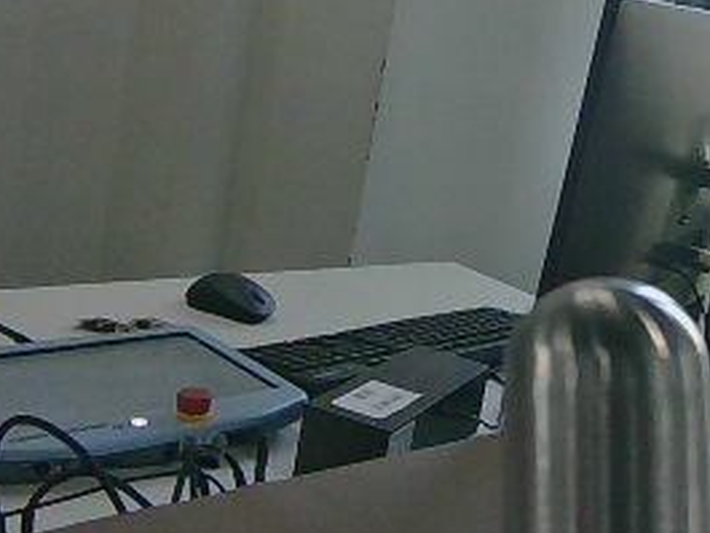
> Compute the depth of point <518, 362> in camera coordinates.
0.4 feet
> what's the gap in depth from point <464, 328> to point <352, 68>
3.2 feet
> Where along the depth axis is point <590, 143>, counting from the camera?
3.2 feet
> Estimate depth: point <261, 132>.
8.6 feet
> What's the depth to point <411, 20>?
8.0 feet
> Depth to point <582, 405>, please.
0.4 feet
